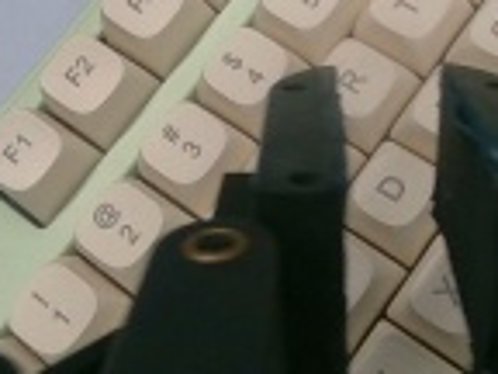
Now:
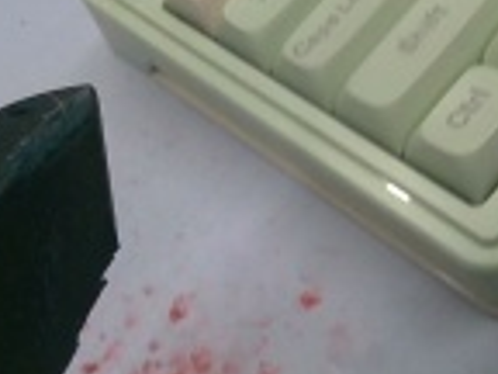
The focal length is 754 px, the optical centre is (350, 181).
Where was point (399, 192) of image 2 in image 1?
out of view
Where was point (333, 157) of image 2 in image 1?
out of view
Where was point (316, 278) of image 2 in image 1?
out of view
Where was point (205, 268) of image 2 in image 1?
out of view
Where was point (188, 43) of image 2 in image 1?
out of view
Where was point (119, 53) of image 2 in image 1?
out of view
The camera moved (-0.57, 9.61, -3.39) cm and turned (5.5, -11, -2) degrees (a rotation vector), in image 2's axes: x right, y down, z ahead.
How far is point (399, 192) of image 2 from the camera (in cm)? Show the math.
In image 1: out of view, so can't triangulate
Estimated depth ≈ 13.7 cm
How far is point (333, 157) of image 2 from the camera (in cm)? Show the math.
In image 1: out of view, so can't triangulate
Estimated depth ≈ 14.6 cm
